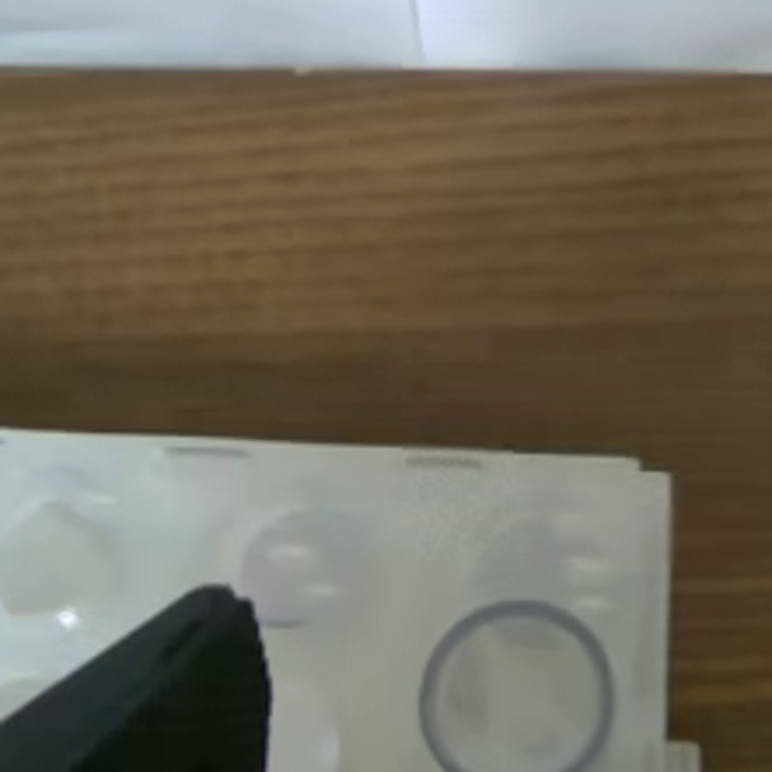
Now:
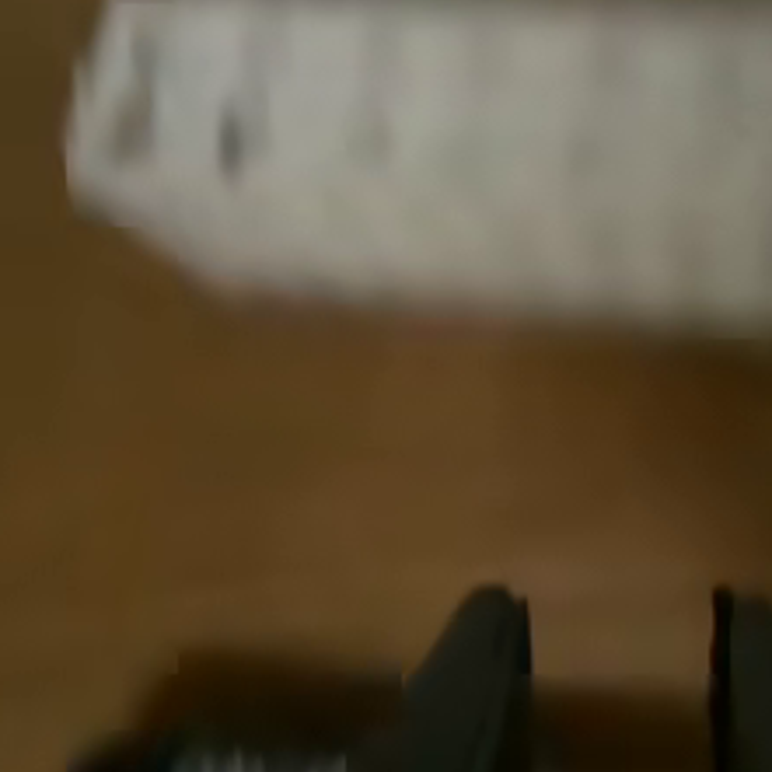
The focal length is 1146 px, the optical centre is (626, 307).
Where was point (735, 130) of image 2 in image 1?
[548, 702]
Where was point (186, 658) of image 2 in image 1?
out of view
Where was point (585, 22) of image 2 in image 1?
[272, 476]
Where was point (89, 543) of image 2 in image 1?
out of view
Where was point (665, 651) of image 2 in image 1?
out of view
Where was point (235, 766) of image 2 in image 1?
out of view
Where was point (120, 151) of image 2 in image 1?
out of view
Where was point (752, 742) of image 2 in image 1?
on the gripper
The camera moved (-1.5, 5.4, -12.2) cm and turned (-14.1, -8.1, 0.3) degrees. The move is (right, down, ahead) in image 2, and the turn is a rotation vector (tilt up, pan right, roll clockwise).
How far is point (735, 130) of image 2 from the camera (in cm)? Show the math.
In image 1: (548, 702)
Lens distortion: small
With the camera's turn undone = (548, 702) rotated by (14.1, 8.1, -0.3) degrees = (712, 405)
Disparity in y = 405 - 130 = 275 px
Pixels from centre = 405 - 307 = 98 px
Depth = (focal length · move down - pixels from centre · move ahead) / disparity = (1146 · 5.4 - 98 · (-12.2)) / 275 = (6188.4 - (-1195.6)) / 275 = 7384 / 275 = 26.9 cm
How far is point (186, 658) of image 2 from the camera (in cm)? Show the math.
In image 1: out of view, so can't triangulate
Depth ≈ 33.3 cm
